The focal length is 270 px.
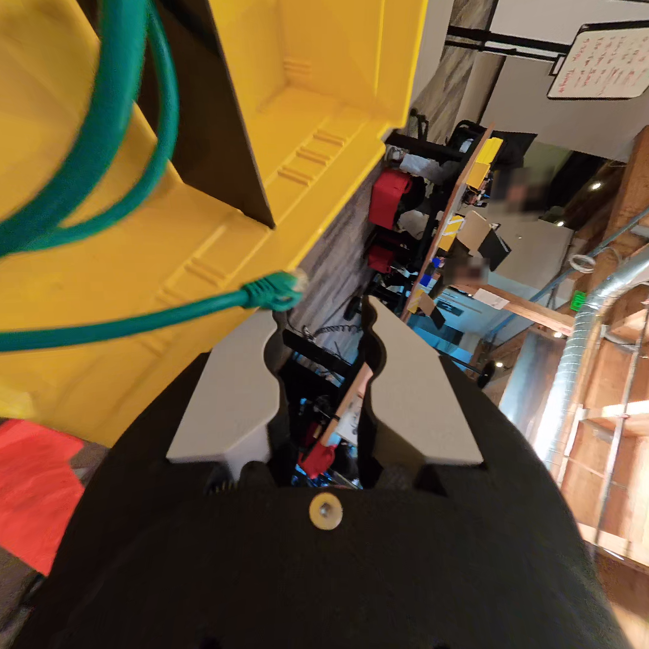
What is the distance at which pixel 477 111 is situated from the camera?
189.36 inches

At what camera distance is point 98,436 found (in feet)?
0.388

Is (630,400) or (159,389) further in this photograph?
(630,400)

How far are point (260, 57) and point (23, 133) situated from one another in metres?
0.155

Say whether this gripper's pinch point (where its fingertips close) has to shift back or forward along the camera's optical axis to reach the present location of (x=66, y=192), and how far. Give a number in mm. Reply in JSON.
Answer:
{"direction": "back", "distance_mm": 93}

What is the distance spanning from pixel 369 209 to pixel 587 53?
172.0 centimetres

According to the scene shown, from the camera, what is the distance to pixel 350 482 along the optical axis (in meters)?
2.335

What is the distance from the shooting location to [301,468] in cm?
197.9

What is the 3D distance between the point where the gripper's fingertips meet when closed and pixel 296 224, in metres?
0.053

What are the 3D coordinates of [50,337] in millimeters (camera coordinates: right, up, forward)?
(-77, -4, 76)

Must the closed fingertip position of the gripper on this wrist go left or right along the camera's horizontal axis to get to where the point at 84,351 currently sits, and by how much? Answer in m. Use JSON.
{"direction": "left", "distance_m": 0.111}

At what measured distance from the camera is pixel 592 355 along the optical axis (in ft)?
10.874

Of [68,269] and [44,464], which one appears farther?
[44,464]

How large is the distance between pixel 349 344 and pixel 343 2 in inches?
185.23

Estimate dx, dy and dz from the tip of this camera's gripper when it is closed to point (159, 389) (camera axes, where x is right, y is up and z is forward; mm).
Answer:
(-77, -45, -25)

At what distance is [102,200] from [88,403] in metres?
0.104

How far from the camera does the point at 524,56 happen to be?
217.6cm

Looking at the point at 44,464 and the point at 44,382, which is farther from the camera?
the point at 44,464

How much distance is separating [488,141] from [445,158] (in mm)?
322

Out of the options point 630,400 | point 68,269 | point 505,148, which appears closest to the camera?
point 68,269

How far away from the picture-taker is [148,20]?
0.295 ft

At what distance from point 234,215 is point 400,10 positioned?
156 mm

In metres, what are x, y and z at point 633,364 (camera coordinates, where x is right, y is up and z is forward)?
(3.060, -0.396, 2.692)

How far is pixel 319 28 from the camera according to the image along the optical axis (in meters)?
0.186

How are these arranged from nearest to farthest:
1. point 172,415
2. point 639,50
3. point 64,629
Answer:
point 64,629, point 172,415, point 639,50

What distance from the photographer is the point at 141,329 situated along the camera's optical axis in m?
0.086

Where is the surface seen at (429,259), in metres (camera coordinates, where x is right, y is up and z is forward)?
(0.988, 0.611, 2.571)
